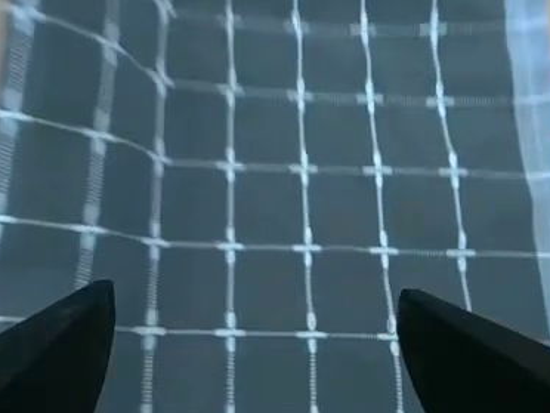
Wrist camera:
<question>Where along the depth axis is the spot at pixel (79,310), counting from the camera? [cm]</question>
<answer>8.2 centimetres</answer>
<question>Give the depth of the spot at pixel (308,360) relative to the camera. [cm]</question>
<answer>17.1 centimetres</answer>
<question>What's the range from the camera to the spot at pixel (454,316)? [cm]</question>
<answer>9.3 centimetres</answer>
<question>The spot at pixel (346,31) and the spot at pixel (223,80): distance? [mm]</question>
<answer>57 millimetres</answer>
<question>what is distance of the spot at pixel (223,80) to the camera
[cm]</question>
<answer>20.4 centimetres</answer>
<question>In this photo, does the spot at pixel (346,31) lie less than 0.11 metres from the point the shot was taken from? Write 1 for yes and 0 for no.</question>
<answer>0</answer>
